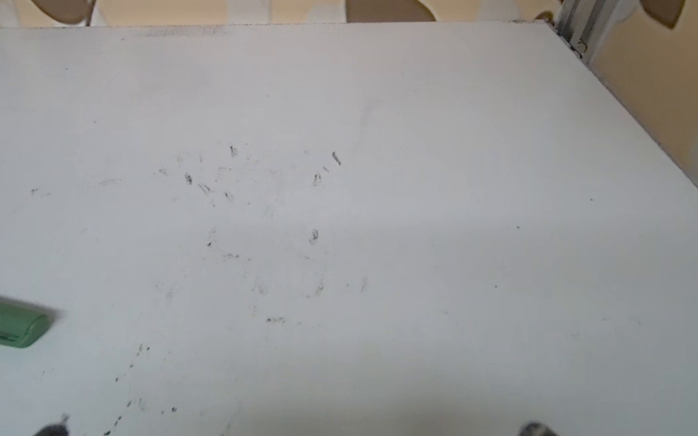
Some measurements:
(1) What's the depth to the surface at (x=187, y=184)? I need it in inches.
Solution: Estimated at 11 in.
(2) Tell me which of the surface at (x=488, y=114) and the surface at (x=370, y=202) sits nearer to the lens.
Solution: The surface at (x=370, y=202) is the nearer one.
(3) Which is closer: the surface at (x=515, y=251), the surface at (x=268, y=132)?
Solution: That would be the surface at (x=515, y=251).
(4) How much distance separates the camera from the surface at (x=234, y=227)? I need it in inches.
Solution: It's roughly 10 in from the lens.
